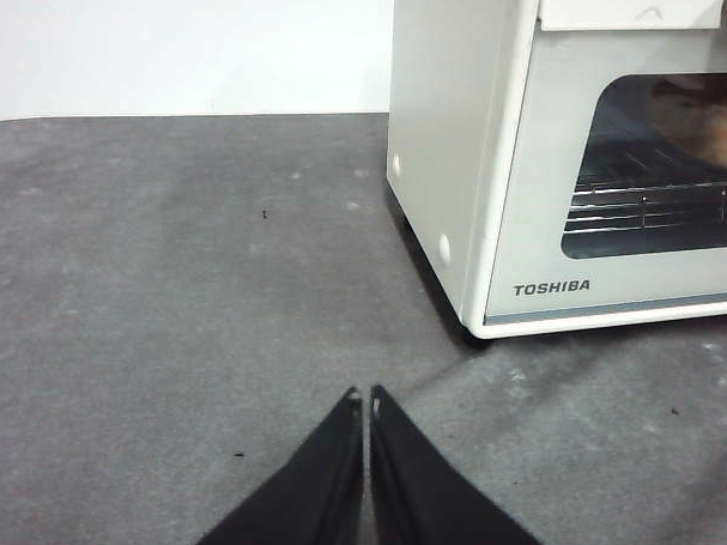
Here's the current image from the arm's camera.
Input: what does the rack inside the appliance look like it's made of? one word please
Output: metal
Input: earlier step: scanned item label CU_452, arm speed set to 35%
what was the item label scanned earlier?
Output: the item label scanned earlier was CU_452.
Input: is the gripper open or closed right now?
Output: closed or nearly closed
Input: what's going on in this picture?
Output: a dark two-fingered gripper points in from the bottom edge over a mottled grey surface, with a white toshiba toaster oven on the right and a white wall behind.
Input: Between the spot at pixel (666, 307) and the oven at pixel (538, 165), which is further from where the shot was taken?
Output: The spot at pixel (666, 307)
